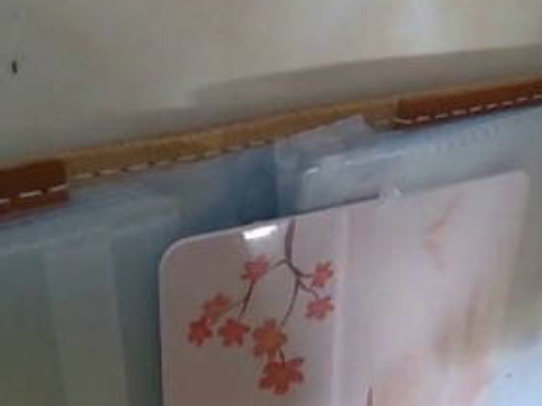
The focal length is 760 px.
delta depth point <469, 31> vs point <75, 224>?
=> around 0.023 m
Find the depth of point <87, 304>.
=> around 0.083 m
Point <312, 393> and point <141, 233>: which is further from the camera?
=> point <312, 393>
